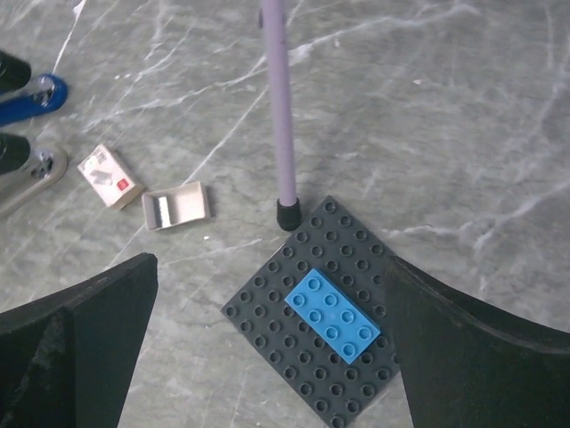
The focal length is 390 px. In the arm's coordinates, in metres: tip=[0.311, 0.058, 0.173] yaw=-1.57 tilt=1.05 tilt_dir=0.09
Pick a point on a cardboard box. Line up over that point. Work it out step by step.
Cardboard box: pixel (106, 173)
Going straight down, the gripper lands at: (307, 269)
Error right in the image ≈ -0.172 m
Error up in the image ≈ 0.082 m
Image right, in the arm's axes = (cos(yaw), sin(yaw)) = (cos(-1.57), sin(-1.57)) = (0.001, -1.000)
Image up, in the arm's axes = (-sin(yaw), cos(yaw)) = (1.000, 0.001)
Move = error right × image right + error up × image up = -0.172 × (0.001, -1.000) + 0.082 × (1.000, 0.001) = (0.082, 0.172) m
New position = tip + move = (0.311, 0.058) + (0.082, 0.172) = (0.393, 0.230) m
Length of the move = √(0.082² + 0.172²) = 0.191 m
Lined up before the move (within 0.02 m)? 0.191 ≥ 0.02, so no
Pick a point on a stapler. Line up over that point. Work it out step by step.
Stapler: pixel (1, 173)
Going straight down, the gripper lands at: (307, 269)
Error right in the image ≈ -0.249 m
Error up in the image ≈ 0.078 m
Image right, in the arm's axes = (cos(yaw), sin(yaw)) = (cos(-1.57), sin(-1.57)) = (0.001, -1.000)
Image up, in the arm's axes = (-sin(yaw), cos(yaw)) = (1.000, 0.001)
Move = error right × image right + error up × image up = -0.249 × (0.001, -1.000) + 0.078 × (1.000, 0.001) = (0.078, 0.249) m
New position = tip + move = (0.311, 0.058) + (0.078, 0.249) = (0.389, 0.307) m
Length of the move = √(0.078² + 0.249²) = 0.261 m
Lined up before the move (within 0.02 m)? 0.261 ≥ 0.02, so no
